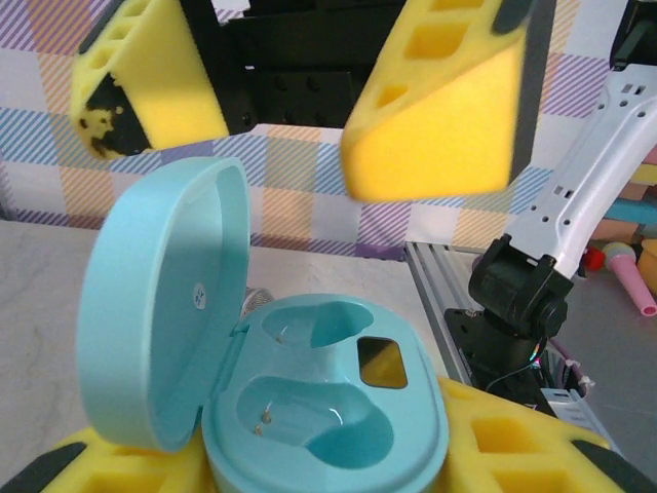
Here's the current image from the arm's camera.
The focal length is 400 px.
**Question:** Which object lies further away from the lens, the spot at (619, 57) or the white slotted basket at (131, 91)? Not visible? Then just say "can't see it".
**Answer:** can't see it

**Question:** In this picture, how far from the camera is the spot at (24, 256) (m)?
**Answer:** 0.558

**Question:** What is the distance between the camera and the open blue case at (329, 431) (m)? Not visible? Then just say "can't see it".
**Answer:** 0.064

